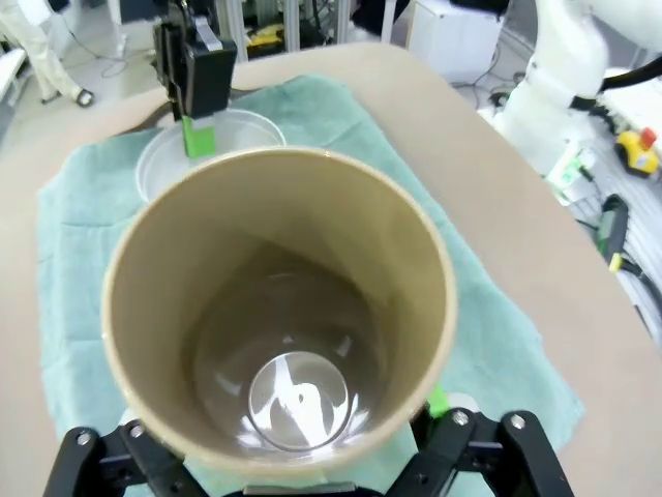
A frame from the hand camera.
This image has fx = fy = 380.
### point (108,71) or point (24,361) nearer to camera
Point (24,361)

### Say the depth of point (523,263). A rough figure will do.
29 cm

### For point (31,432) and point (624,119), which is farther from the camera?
Point (624,119)

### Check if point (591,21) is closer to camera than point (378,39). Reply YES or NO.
YES

